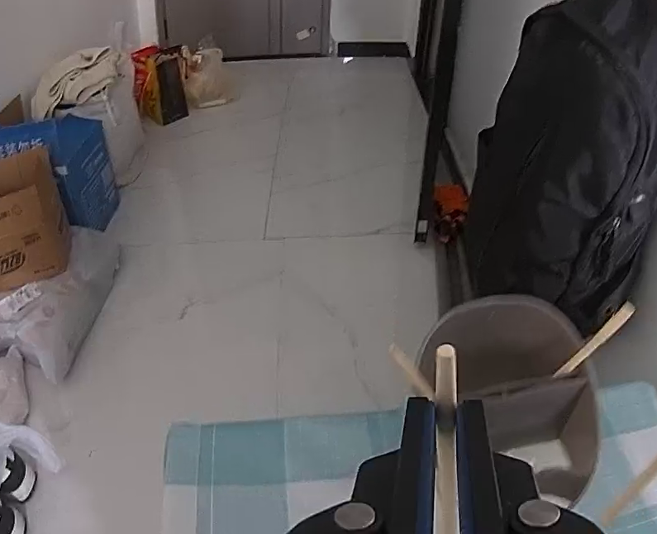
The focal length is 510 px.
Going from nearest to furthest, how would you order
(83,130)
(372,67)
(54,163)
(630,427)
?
(630,427) < (54,163) < (83,130) < (372,67)

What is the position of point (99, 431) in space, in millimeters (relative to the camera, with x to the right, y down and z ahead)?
(-453, 299, 876)

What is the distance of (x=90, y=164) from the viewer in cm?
121.5

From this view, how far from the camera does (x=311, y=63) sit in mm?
2273

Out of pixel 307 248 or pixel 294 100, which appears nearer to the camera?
pixel 307 248

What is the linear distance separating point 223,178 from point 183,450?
1201 mm

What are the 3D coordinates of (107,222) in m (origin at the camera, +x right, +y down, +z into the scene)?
(-0.627, -0.126, 1.334)

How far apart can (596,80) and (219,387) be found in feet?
2.70

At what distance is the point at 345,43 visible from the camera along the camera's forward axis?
2.33 metres

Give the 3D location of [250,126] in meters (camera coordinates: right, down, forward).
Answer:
(-0.290, -0.494, 1.765)

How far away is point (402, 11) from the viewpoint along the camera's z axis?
2202 mm

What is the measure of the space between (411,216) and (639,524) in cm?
107.7

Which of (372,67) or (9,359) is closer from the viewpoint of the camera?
(9,359)

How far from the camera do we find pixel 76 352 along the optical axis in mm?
996

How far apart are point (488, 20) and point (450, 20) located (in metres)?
0.32

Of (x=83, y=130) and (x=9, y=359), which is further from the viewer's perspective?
(x=83, y=130)

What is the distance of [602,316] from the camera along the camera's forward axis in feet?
1.69

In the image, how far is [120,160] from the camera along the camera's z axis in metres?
1.43

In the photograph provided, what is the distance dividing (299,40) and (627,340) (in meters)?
2.20

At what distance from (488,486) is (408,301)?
40.76 inches

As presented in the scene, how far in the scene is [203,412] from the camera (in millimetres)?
911

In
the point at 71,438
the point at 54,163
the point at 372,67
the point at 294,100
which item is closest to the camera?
the point at 71,438

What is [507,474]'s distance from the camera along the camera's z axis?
0.08 metres
